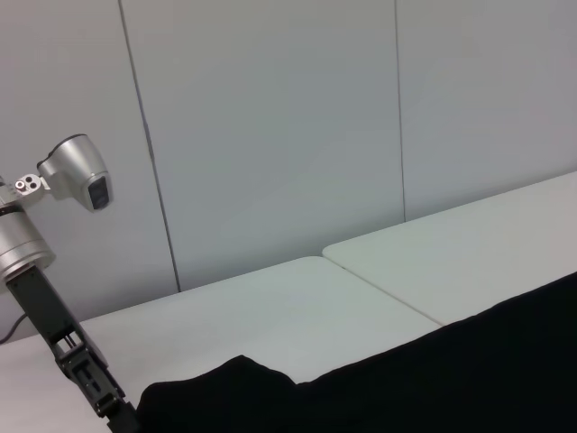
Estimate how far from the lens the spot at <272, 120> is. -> 76.6 cm.
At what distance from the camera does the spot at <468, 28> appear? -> 86.2 cm.
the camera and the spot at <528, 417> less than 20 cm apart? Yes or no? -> No.
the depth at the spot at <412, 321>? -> 58.1 cm.
